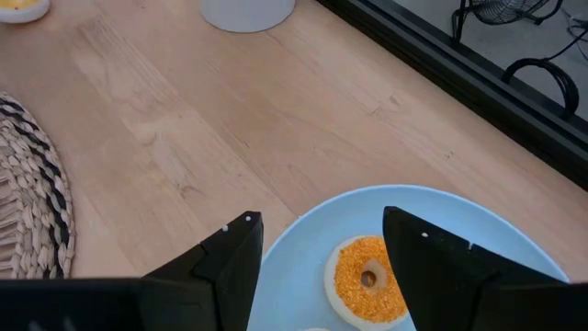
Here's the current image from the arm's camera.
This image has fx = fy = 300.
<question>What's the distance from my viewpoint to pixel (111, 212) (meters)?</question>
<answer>Roughly 0.192 meters.</answer>
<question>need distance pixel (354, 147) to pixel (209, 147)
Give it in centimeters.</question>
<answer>approx 10.4 centimeters</answer>
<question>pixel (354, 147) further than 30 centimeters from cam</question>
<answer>no</answer>
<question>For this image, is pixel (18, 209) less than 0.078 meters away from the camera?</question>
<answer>no</answer>
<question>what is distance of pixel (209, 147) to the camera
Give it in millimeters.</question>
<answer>Somewhere near 213 millimeters.</answer>
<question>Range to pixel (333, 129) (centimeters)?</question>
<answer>Pixel (333, 129) sits about 22.0 centimeters away.</answer>
